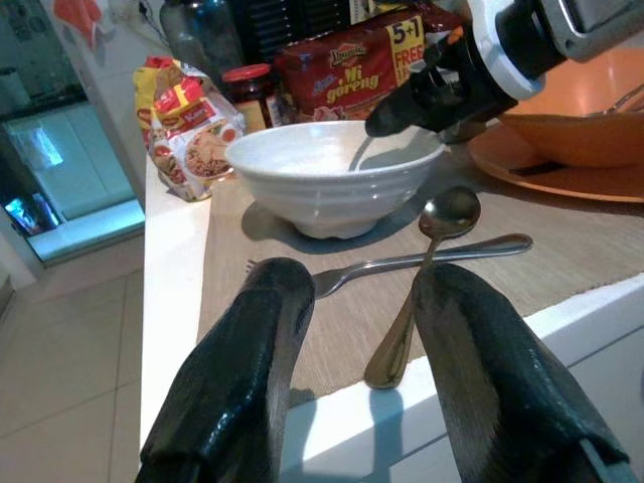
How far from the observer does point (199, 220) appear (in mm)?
417

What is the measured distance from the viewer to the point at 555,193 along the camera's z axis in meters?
0.295

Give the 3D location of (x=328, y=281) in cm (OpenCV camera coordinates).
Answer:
(0.2, 2.7, 27.2)

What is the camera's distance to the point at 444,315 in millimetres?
84

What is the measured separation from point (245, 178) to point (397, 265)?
0.121 metres

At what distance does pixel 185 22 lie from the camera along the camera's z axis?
0.520 m

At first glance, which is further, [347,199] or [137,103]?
[137,103]

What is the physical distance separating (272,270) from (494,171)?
0.965 ft

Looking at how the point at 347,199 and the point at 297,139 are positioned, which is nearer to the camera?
the point at 347,199

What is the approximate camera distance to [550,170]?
331 mm

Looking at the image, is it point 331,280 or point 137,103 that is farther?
point 137,103

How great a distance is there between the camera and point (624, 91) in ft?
1.276

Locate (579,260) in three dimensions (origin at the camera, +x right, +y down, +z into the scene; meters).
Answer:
(0.152, 0.012, 0.243)

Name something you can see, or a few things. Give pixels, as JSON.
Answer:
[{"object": "orange bowl", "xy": [579, 126]}]

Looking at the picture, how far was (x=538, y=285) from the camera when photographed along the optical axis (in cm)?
23.3

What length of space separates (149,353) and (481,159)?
30.0 cm

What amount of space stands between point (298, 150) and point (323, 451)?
0.264 meters

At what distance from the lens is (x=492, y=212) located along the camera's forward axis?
1.010 feet
